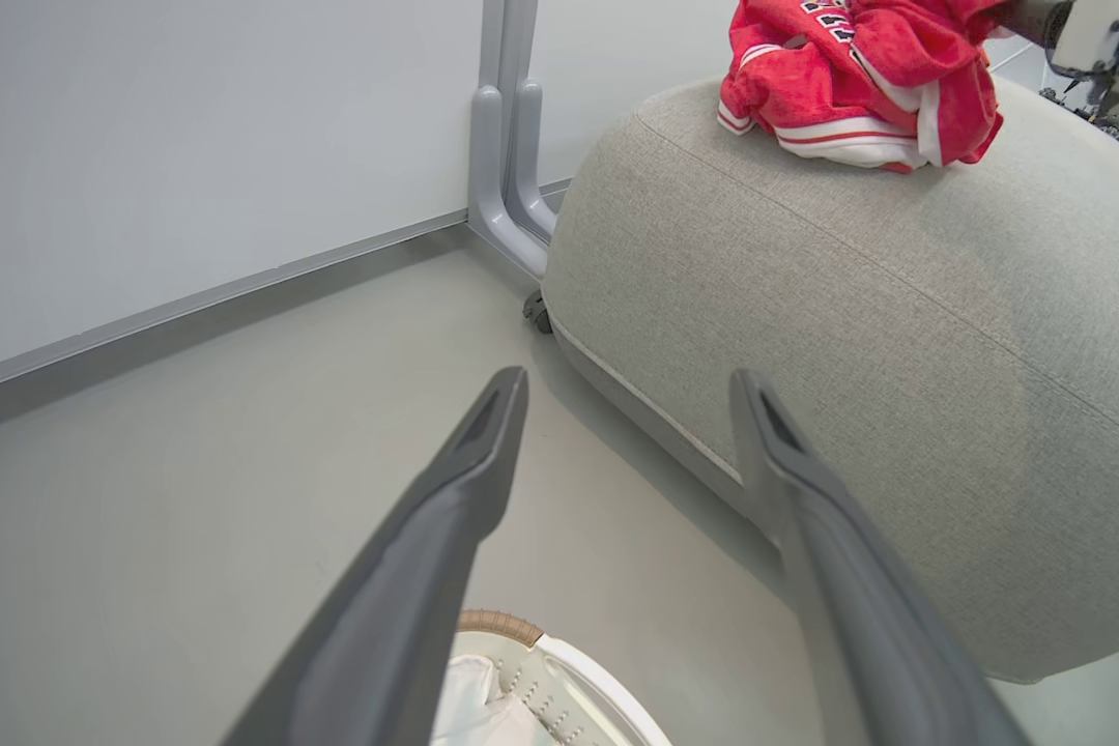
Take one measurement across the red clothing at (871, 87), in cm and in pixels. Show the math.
Physical size ≈ 17.7 cm
Opposite edges: (721, 87), (994, 87)
Apparent size = 994 − 721 = 273 px
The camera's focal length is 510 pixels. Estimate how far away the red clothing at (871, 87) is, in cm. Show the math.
Distance = focal length × physical size ÷ apparent size = 510 × 17.7 ÷ 273 = 33.1 cm
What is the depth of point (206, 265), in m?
0.473
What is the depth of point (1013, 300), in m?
0.320
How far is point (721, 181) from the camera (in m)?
0.378
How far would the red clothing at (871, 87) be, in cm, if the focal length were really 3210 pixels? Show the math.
Distance = focal length × physical size ÷ apparent size = 3210 × 17.7 ÷ 273 = 208.1 cm
